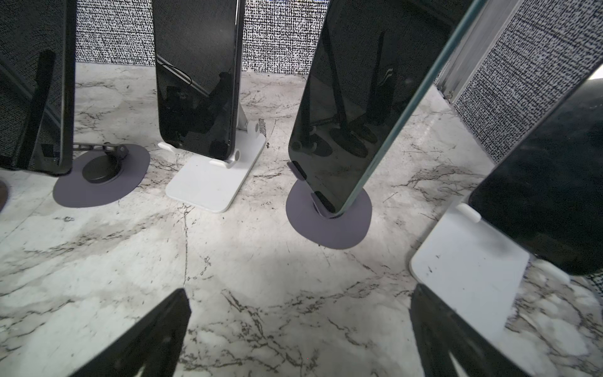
<question>Estimate how far from the lens the white stand at column 209, row 182 is. (in inches) Digits only.</question>
<answer>8.3</answer>
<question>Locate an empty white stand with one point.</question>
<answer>Not in this picture</answer>
<question>Which one's further back, the round grey stand at column 329, row 225 or point column 455, row 171?</question>
<answer>point column 455, row 171</answer>
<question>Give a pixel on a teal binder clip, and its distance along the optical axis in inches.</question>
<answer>Can't see any teal binder clip</answer>
